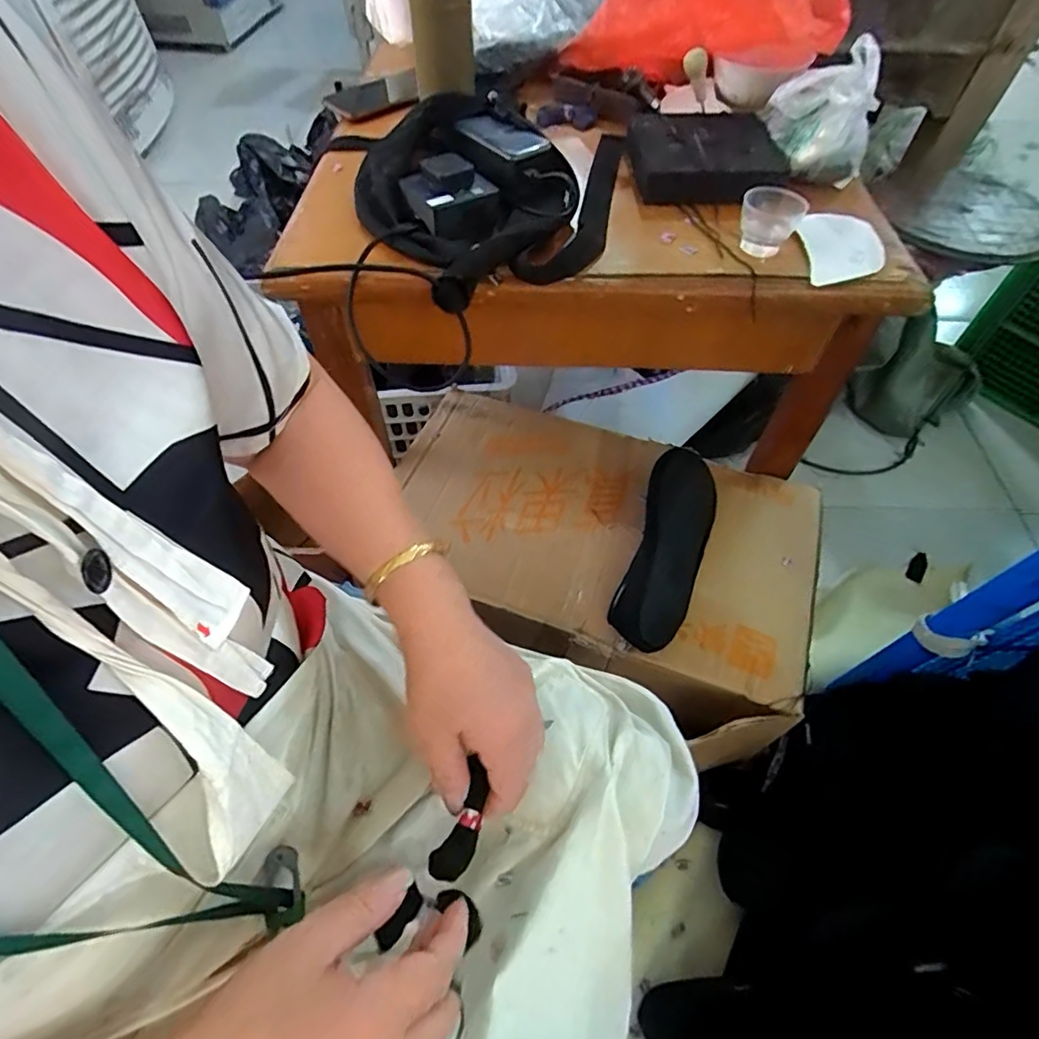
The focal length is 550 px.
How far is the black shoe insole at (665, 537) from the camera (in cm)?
63.7
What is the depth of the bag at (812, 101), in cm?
55.5
